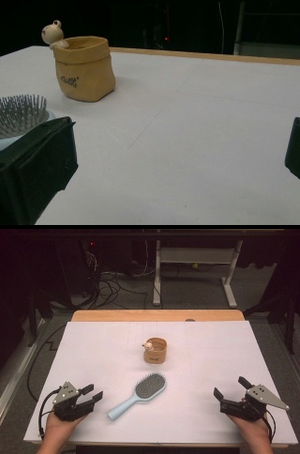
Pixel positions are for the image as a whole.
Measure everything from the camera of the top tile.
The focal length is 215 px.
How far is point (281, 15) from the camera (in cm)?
144.1
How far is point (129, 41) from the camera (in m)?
1.561
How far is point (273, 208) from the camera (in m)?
0.158
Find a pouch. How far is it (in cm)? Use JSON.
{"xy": [85, 67], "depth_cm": 28.2}
